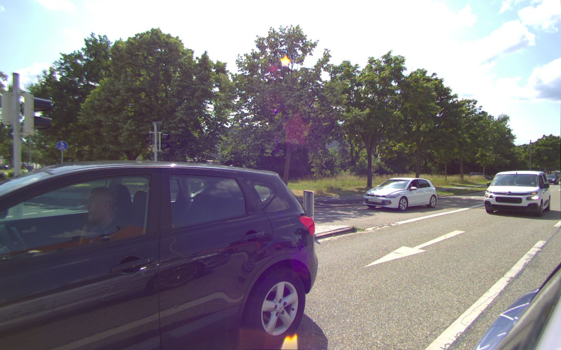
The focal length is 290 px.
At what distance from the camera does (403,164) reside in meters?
53.7

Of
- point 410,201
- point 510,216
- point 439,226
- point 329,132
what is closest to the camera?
point 439,226

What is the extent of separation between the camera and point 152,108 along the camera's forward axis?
23.7 metres

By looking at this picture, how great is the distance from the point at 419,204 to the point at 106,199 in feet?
45.0

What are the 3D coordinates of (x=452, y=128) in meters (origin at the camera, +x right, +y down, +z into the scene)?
(18.55, -4.41, 30.65)

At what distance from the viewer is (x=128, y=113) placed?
20.2m

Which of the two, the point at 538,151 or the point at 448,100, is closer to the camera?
the point at 448,100

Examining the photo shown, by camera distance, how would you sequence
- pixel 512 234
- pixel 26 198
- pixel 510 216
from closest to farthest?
pixel 26 198, pixel 512 234, pixel 510 216

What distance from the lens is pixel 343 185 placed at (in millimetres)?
27938

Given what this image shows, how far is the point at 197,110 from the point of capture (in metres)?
21.7

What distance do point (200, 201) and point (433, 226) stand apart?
7.57 m

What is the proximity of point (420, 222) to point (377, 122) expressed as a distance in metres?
16.3

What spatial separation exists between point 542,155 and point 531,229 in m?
95.2

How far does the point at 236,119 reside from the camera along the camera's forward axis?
63.4 feet

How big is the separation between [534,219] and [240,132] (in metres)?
14.1

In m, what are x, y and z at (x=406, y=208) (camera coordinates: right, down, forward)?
(5.64, 1.52, 12.60)

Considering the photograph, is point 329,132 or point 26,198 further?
point 329,132

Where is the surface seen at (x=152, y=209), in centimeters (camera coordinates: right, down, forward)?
(-139, 41, 324)

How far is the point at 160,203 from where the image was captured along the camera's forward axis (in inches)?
132

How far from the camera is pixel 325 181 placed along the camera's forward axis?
92.3 ft

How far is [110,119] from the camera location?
1919 centimetres

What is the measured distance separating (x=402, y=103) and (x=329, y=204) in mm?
15602

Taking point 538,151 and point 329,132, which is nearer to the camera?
point 329,132
